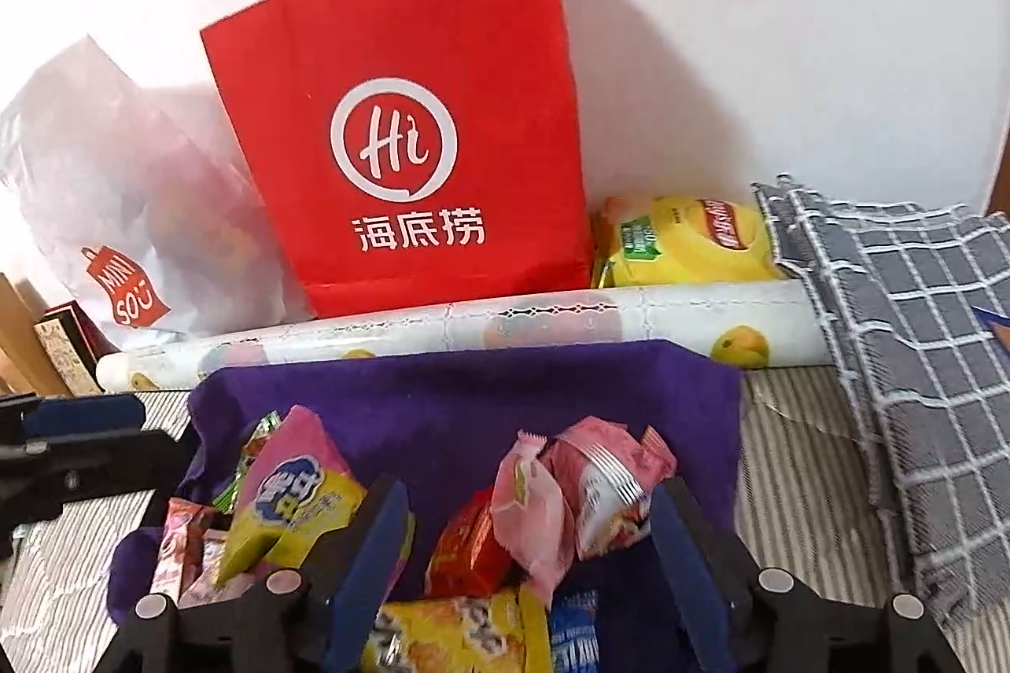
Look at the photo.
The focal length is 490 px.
Which of the two, the purple cloth near (439, 421) or the red label near (723, 229), is further from the camera?
The red label.
How wide do my fingers need to spread to hold the small pink plastic-wrapped round sweet near (530, 513)? I need it in cm.
3.2 centimetres.
Straight-line distance, the small pink plastic-wrapped round sweet near (530, 513) to the purple cloth near (439, 421)? I need it in cm.
12.9 centimetres.
Compute the depth of the red paper bag near (399, 97) in camera coordinates. I need it in cm.
24.3 centimetres.
